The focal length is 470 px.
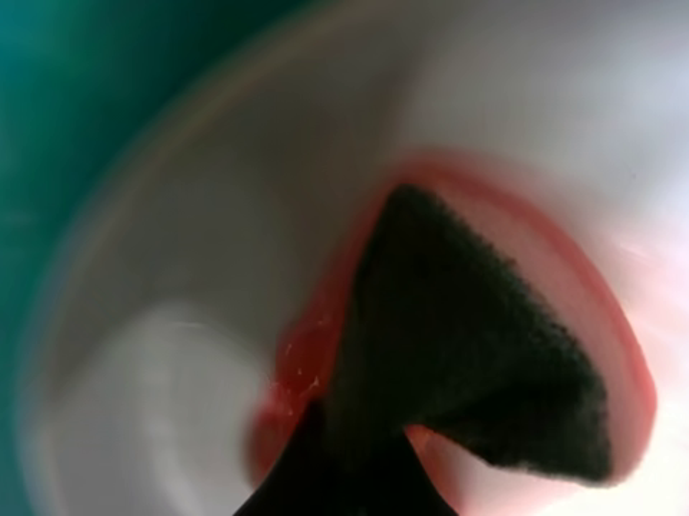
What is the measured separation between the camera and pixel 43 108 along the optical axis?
0.247 feet

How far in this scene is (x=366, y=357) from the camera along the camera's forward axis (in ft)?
0.263

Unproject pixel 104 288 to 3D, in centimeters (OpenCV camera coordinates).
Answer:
(-4.6, 0.6, 8.9)

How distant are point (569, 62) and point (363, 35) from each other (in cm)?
3.2

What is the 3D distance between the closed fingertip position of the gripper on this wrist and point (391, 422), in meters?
0.018

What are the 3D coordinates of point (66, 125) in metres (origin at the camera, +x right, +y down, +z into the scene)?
(-0.046, -0.022, 0.077)

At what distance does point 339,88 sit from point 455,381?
0.055 m

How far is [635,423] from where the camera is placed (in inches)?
3.83

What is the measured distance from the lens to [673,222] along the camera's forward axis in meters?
0.080

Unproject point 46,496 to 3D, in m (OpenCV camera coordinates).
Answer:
(-0.070, 0.056, 0.108)

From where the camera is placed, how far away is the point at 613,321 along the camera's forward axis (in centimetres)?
8.7

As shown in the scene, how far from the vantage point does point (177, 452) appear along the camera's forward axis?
102 mm

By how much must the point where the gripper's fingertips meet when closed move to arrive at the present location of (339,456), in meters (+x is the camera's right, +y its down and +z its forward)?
(0.000, -0.004, -0.025)

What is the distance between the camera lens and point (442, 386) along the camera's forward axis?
0.085 metres

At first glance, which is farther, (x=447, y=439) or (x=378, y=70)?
(x=447, y=439)

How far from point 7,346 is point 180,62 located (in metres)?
0.069

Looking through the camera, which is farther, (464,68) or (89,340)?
(89,340)

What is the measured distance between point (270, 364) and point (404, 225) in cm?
4.0

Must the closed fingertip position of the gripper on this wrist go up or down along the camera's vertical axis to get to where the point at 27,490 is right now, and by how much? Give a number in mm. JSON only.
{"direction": "down", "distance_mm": 21}

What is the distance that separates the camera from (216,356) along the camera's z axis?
0.309ft

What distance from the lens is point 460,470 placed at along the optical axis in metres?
0.105

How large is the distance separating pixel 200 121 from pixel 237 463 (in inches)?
2.88

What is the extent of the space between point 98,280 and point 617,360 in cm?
10.1

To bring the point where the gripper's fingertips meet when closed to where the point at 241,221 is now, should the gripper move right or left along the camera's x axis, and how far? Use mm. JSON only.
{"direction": "left", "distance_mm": 18}
